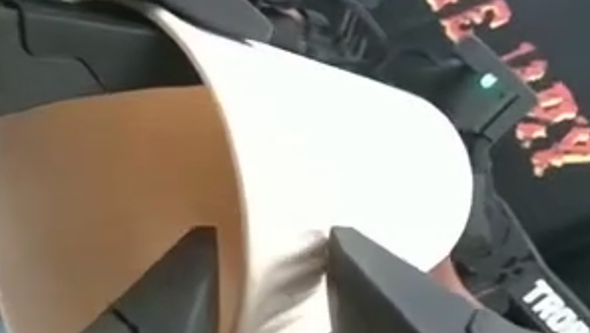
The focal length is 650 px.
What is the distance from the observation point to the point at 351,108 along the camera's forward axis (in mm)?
141

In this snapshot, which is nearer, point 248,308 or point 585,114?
point 248,308

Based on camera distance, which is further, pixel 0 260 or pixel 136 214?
pixel 136 214

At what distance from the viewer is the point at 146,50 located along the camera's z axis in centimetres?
10.8

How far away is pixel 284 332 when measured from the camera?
0.373 ft

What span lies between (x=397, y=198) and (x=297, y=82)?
4.0 centimetres

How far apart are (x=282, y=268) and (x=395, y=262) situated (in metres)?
0.022

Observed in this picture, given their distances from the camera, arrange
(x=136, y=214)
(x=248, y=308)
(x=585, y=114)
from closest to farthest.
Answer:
(x=248, y=308) → (x=136, y=214) → (x=585, y=114)

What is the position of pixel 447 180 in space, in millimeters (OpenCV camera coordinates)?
(41, 4, 183)

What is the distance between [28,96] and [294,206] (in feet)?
0.151

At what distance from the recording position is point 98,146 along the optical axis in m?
0.148

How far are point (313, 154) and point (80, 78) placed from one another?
4.3 cm

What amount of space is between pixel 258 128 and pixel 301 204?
0.016m

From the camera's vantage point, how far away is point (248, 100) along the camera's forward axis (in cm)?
10.4

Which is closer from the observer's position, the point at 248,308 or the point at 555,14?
the point at 248,308

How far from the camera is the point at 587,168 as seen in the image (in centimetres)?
61.9

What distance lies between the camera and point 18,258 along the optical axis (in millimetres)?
137

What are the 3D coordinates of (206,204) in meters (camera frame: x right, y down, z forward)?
(-0.023, 0.010, 0.165)

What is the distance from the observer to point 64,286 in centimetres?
14.2

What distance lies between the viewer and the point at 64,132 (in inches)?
5.49

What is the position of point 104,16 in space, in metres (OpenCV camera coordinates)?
(-0.031, -0.024, 0.102)

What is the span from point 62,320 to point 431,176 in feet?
0.319

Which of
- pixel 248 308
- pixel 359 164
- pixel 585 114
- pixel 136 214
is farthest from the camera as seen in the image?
pixel 585 114
